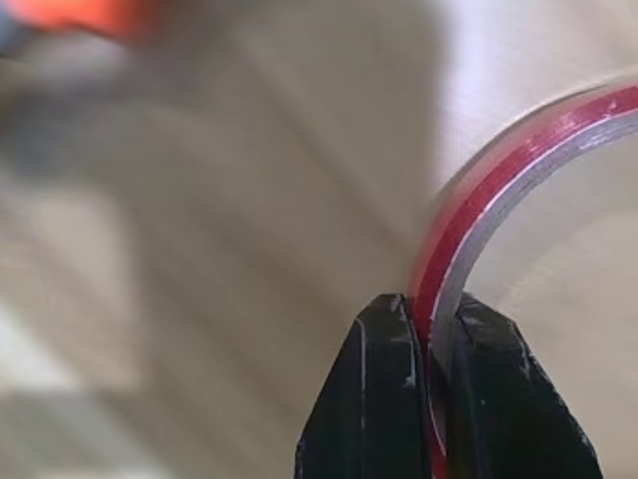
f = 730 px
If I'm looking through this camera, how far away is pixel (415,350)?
I'd estimate 0.102 m.

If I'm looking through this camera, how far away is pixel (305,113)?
I'd estimate 0.122 m.

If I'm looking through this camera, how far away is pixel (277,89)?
I'd estimate 0.122 m.

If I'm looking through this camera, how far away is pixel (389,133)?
I'd estimate 0.123 m.

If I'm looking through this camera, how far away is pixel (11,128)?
I'd estimate 0.122 m.

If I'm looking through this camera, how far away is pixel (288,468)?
I'd estimate 0.132 m.

